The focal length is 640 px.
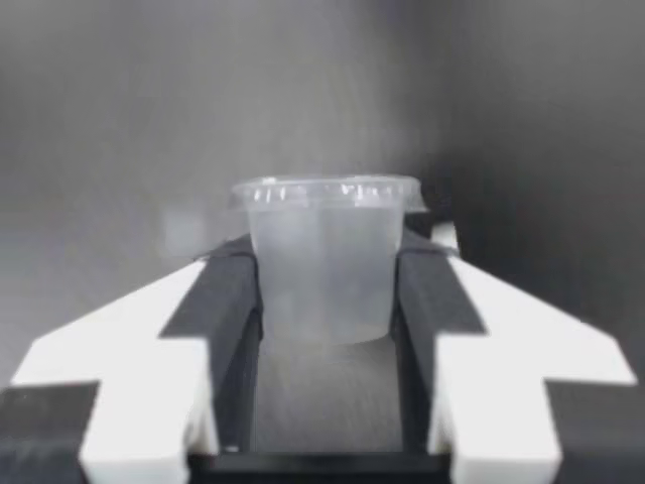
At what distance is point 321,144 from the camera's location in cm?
27.6

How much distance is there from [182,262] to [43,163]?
0.09 meters

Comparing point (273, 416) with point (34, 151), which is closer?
point (273, 416)

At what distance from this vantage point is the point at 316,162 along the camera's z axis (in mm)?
272

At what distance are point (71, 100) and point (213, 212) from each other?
0.345 feet

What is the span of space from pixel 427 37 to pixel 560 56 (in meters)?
0.06

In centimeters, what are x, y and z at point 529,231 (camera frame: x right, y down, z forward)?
(7.9, -0.7, 24.3)

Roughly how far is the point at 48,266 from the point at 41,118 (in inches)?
3.37

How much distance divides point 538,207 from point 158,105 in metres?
0.18

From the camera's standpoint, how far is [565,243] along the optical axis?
0.24 meters

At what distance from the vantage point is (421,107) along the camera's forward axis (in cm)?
27.6

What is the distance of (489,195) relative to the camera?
0.25m

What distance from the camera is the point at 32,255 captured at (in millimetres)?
273

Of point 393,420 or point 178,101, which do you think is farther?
point 178,101

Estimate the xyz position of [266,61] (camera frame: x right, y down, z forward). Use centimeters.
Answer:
(-2.5, -8.9, 30.2)

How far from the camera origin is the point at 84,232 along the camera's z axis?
27.5cm

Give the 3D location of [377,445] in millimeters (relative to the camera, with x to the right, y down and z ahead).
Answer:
(19, 64, 212)

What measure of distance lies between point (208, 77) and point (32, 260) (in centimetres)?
11.5

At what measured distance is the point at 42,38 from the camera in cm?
33.7

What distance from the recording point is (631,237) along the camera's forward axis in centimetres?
23.5
